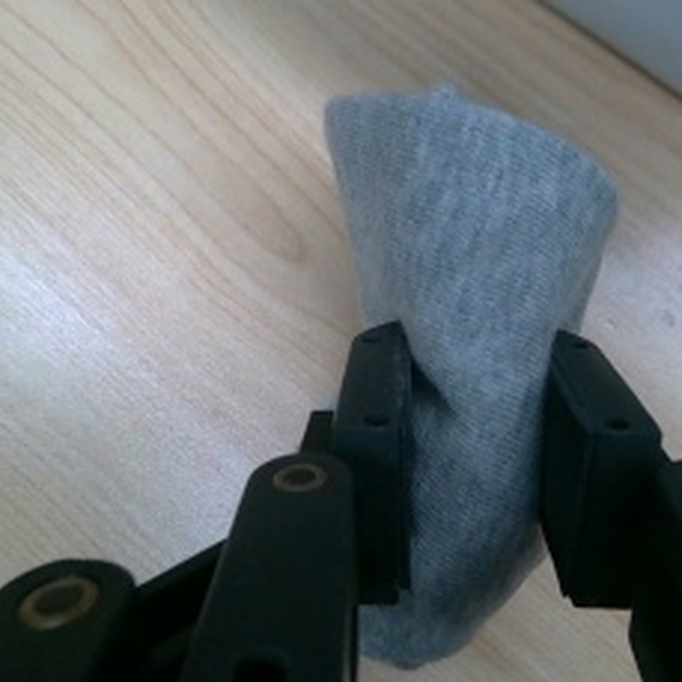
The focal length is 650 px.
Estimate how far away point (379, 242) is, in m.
0.093
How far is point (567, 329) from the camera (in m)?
0.101
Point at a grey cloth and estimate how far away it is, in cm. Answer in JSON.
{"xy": [480, 204], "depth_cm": 8.3}
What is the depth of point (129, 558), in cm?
14.9
